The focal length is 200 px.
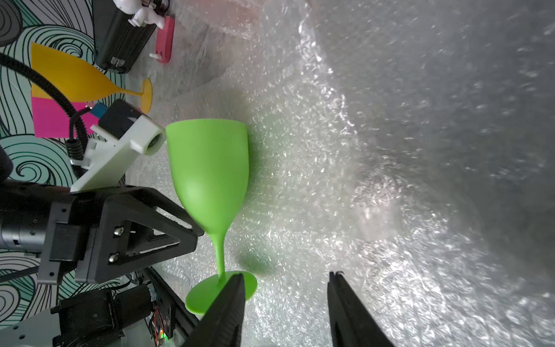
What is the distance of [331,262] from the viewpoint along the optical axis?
0.568ft

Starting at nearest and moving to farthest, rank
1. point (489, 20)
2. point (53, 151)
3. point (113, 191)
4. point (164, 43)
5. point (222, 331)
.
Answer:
point (222, 331)
point (489, 20)
point (113, 191)
point (164, 43)
point (53, 151)

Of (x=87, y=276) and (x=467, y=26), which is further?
(x=87, y=276)

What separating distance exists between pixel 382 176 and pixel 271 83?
0.137m

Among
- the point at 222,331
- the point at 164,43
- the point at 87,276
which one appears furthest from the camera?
the point at 164,43

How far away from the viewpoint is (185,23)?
1.081 feet

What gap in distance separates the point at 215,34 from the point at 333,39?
0.185 metres

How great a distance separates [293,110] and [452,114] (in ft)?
0.385

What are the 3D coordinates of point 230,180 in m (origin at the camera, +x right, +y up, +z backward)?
(-0.044, -0.006, -0.192)

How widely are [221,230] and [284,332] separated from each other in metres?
0.120

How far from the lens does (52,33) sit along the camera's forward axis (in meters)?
0.502

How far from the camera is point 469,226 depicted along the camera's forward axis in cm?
11.7

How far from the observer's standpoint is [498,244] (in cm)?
11.0

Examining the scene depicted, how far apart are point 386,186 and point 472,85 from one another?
7.2cm

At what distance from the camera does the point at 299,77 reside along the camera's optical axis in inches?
7.35

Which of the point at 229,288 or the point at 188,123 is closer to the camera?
the point at 229,288

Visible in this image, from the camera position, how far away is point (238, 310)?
0.291 ft

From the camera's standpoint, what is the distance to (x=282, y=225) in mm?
207

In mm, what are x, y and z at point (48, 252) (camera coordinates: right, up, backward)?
(-172, -56, -155)

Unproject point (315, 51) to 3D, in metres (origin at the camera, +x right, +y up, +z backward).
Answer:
(0.033, 0.100, -0.176)

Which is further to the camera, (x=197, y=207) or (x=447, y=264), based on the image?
(x=197, y=207)

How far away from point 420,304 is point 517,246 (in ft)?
0.205

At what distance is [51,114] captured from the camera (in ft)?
1.232
